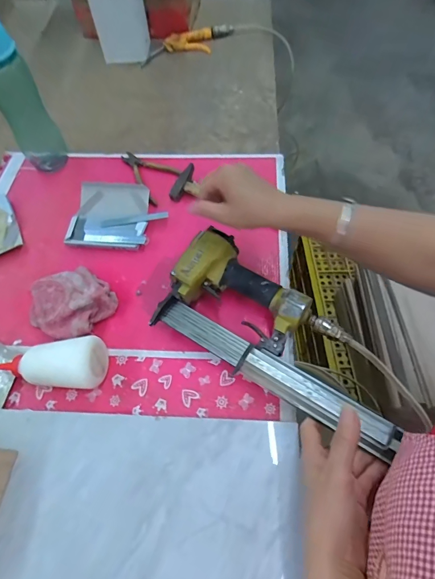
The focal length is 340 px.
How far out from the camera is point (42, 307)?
1.612 feet

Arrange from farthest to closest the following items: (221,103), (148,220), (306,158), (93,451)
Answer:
(306,158) > (221,103) > (148,220) > (93,451)

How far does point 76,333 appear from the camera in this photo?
47.6 centimetres

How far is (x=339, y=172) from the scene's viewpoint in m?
1.608

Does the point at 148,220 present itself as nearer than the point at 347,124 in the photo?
Yes

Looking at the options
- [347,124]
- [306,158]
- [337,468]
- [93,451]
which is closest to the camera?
[337,468]

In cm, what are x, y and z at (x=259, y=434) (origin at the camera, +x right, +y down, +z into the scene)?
(5.0, 17.1, 40.6)

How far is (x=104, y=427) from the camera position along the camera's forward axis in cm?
41.5

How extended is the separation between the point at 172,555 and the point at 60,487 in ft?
0.477

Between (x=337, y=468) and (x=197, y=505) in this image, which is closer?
(x=337, y=468)

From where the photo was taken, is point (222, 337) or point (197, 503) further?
point (222, 337)

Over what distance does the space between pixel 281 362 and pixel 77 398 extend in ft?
0.886

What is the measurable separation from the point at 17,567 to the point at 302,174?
161.6 centimetres

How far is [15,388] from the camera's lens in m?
0.464

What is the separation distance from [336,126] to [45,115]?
4.967ft

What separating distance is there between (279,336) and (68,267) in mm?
356

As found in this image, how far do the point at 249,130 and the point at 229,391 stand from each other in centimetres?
55.5

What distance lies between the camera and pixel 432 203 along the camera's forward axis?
1.561 meters

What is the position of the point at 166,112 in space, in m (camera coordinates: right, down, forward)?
(-0.113, -0.393, 0.762)

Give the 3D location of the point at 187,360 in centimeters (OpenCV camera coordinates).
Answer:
(-4.1, 9.7, 46.6)

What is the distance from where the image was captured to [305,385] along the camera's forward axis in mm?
401

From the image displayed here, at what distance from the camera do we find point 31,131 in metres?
0.626

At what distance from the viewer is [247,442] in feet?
1.321
